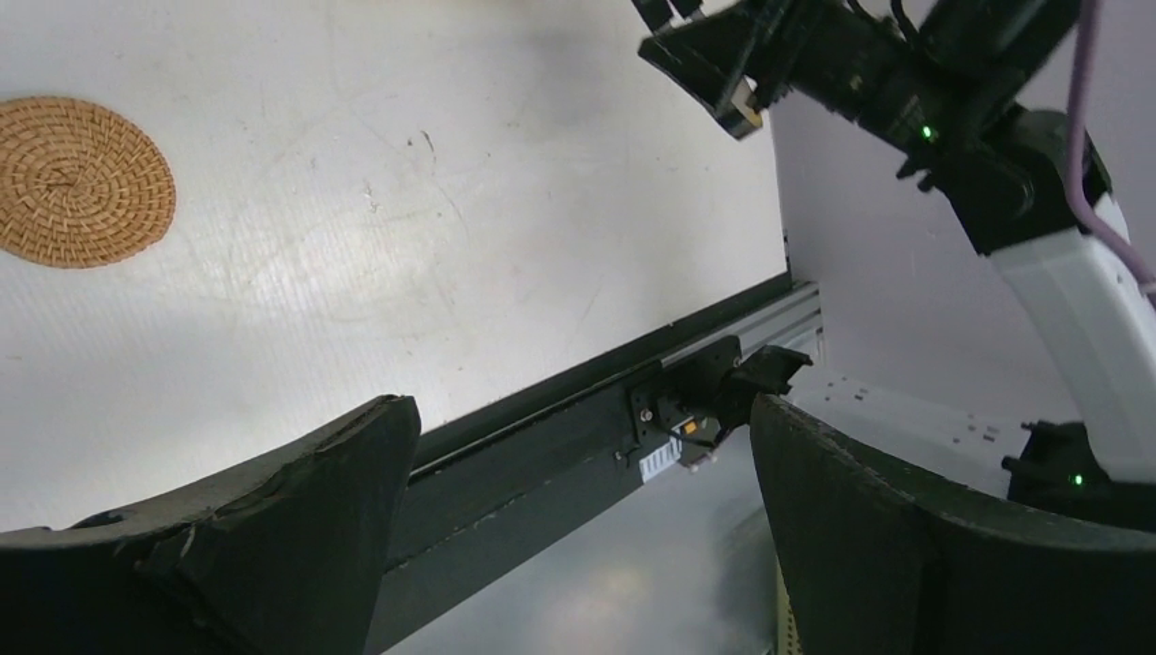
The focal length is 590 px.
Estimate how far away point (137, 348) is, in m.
0.372
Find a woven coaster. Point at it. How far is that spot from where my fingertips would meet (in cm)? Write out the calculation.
Where the fingertips would meet: pixel (580, 407), depth: about 14.9 cm
Woven coaster: pixel (86, 178), depth: about 34.6 cm
Ahead = object depth - fingertip depth = 34.6 - 14.9 = 19.7 cm
Right of the fingertips: about -29.5 cm
Down from the fingertips: about -11.1 cm
Total distance = sqrt(ahead^2 + right^2 + down^2) = sqrt(19.7^2 + (-29.5)^2 + (-11.1)^2) = 37.2 cm
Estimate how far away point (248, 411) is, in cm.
41.6
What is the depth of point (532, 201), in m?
0.551
